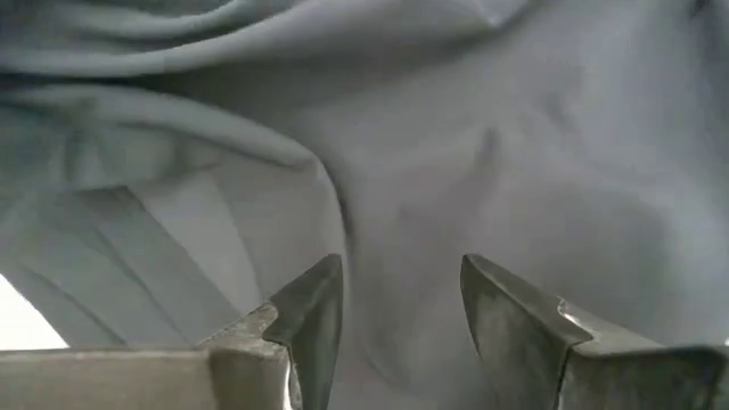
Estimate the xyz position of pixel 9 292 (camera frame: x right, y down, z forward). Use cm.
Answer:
(-13.8, 3.2, 14.1)

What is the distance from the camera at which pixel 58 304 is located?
141 mm

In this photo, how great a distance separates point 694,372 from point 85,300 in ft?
0.587

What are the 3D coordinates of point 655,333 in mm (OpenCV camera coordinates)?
(120, 52, 152)

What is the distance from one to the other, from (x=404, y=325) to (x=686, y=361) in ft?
0.391

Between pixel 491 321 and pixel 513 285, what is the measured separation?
0.010 metres

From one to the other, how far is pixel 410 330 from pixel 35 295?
0.147 m

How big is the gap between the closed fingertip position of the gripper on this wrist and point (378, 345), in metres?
0.055

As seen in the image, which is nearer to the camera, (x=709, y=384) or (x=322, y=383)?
(x=709, y=384)

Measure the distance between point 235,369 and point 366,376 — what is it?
0.117 meters

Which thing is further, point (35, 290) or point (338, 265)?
point (35, 290)

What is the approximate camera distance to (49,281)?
0.144 metres

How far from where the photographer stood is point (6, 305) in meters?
0.139

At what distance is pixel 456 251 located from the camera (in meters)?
0.160

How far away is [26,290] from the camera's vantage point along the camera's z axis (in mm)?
142

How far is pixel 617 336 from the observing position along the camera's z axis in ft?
0.198

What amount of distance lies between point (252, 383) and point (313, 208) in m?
0.115

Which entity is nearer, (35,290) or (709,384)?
(709,384)

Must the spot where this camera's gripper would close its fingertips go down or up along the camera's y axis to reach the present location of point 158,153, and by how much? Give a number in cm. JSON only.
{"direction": "up", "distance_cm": 4.3}

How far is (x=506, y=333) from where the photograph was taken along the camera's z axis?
77 millimetres

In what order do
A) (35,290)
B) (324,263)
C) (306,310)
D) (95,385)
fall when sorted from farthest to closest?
(35,290) → (324,263) → (306,310) → (95,385)

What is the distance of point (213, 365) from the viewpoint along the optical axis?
0.036 m

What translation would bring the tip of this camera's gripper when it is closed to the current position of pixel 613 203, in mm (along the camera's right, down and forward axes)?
(99, -22, 52)

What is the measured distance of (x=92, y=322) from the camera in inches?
5.50

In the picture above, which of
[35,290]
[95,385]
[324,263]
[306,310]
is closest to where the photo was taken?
[95,385]

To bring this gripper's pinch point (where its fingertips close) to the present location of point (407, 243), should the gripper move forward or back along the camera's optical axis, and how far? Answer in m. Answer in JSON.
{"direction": "forward", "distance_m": 0.049}

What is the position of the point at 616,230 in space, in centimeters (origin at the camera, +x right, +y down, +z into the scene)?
(10.9, 0.9, 16.0)
